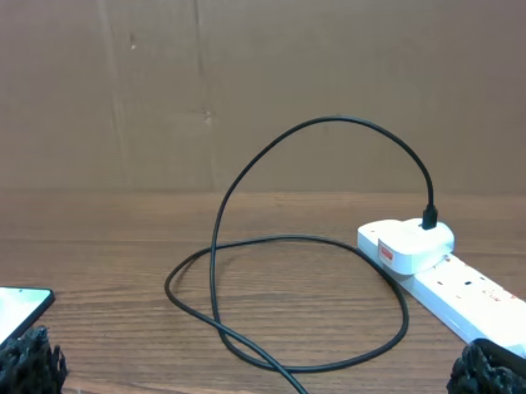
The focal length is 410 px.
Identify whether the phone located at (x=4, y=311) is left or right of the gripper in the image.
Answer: Hmm, left.
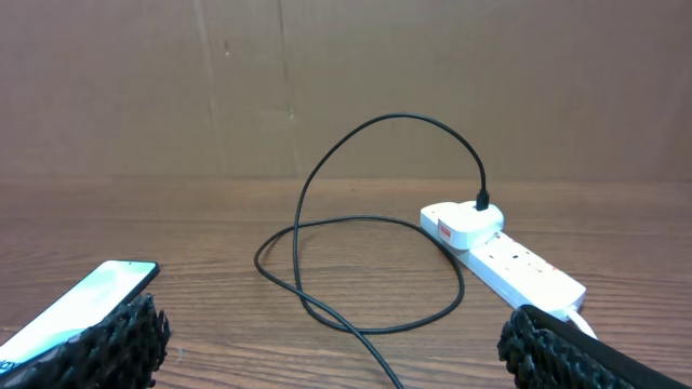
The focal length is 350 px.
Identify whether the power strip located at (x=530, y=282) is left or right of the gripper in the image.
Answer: Hmm, right.
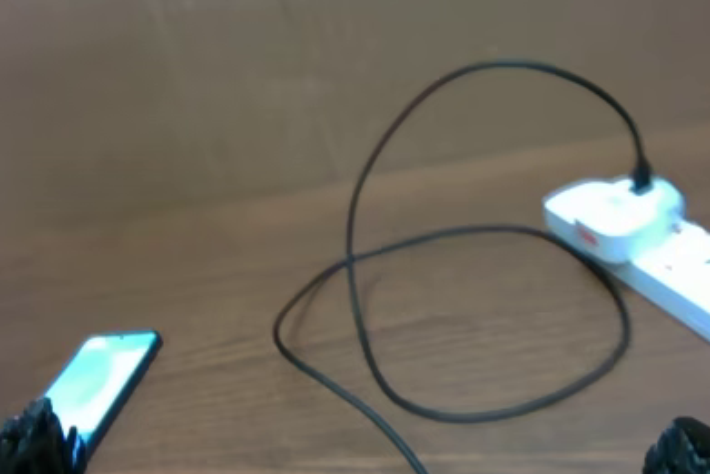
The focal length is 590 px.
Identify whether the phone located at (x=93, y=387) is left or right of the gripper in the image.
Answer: Hmm, left.
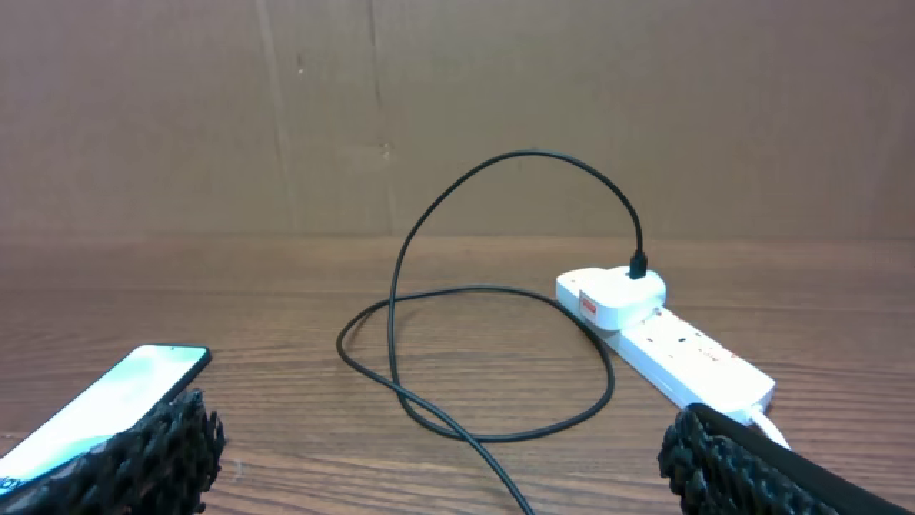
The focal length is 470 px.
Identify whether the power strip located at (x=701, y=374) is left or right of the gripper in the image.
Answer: Hmm, right.
